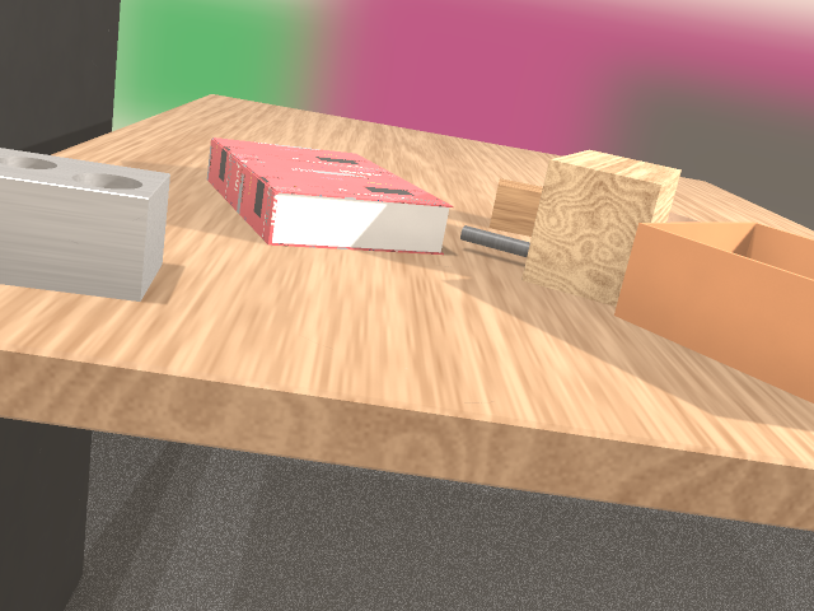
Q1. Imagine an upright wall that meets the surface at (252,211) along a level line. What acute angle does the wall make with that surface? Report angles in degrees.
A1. ~0 deg.

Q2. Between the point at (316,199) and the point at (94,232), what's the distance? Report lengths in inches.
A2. ~6.5 inches.

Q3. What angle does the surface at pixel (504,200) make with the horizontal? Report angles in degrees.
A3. ~90 deg.

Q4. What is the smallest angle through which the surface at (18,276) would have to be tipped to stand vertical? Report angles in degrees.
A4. ~0 deg.

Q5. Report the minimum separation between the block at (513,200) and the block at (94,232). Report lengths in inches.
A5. ~11.8 inches.

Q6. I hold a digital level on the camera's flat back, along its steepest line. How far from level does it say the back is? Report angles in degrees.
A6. ~72 deg.

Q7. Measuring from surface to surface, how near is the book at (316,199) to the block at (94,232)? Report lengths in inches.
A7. ~3.2 inches.

